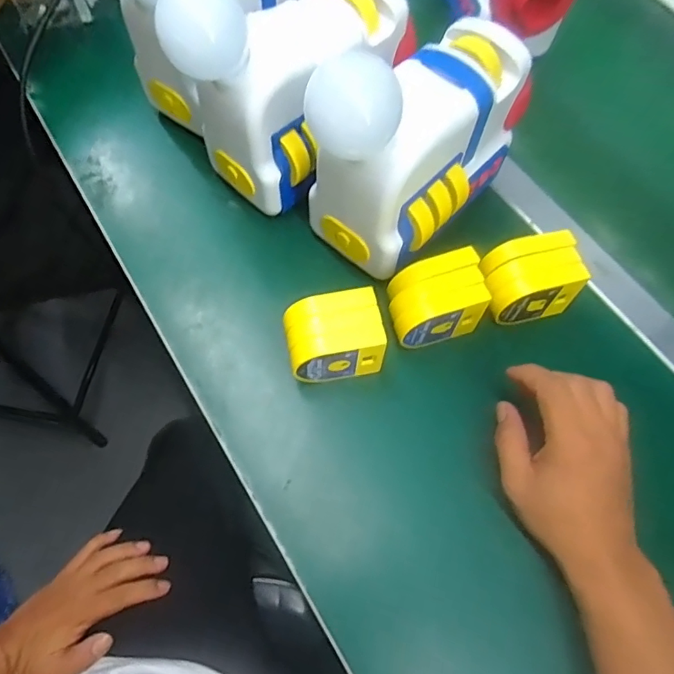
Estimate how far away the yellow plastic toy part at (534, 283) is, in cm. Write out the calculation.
Edges: (487, 288), (584, 265)
Actual size ≈ 8.6 cm
Apparent size = √((584 - 487)² + (288 - 265)²) = 100 px
Focal length ≈ 500 px
Depth = focal length × actual size / apparent size = 500 × 8.6 / 100 = 43.0 cm
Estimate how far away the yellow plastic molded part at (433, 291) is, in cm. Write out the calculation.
Edges: (390, 315), (487, 288)
Actual size ≈ 8.5 cm
Apparent size = √((487 - 390)² + (315 - 288)²) = 101 px
Depth = focal length × actual size / apparent size = 500 × 8.5 / 101 = 42.1 cm
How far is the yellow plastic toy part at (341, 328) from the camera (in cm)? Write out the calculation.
Edges: (287, 344), (384, 328)
Actual size ≈ 7.9 cm
Apparent size = √((384 - 287)² + (344 - 328)²) = 98 px
Depth = focal length × actual size / apparent size = 500 × 7.9 / 98 = 40.3 cm
